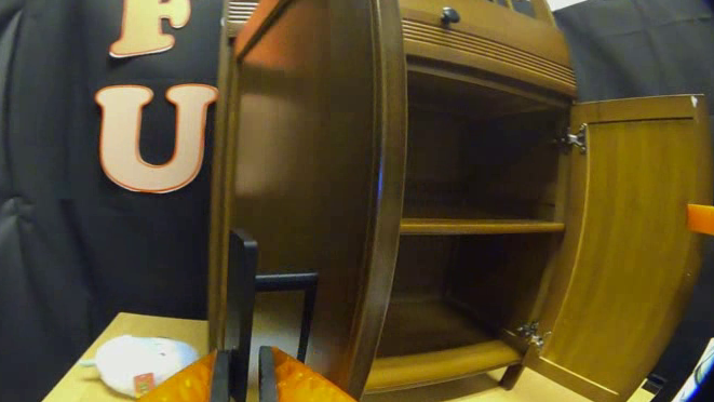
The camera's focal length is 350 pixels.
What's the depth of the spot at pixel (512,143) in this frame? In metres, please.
0.676 m
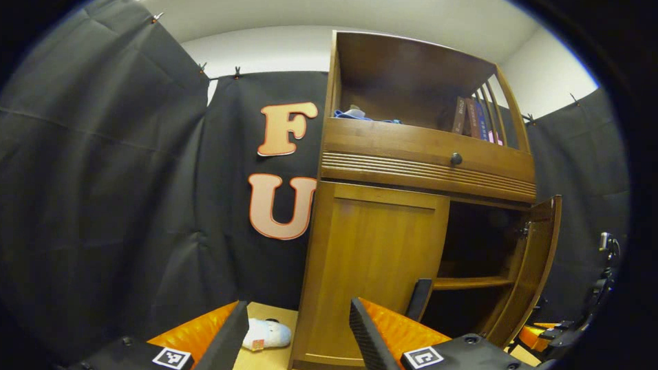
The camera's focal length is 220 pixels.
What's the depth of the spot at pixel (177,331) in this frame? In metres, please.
0.070 m
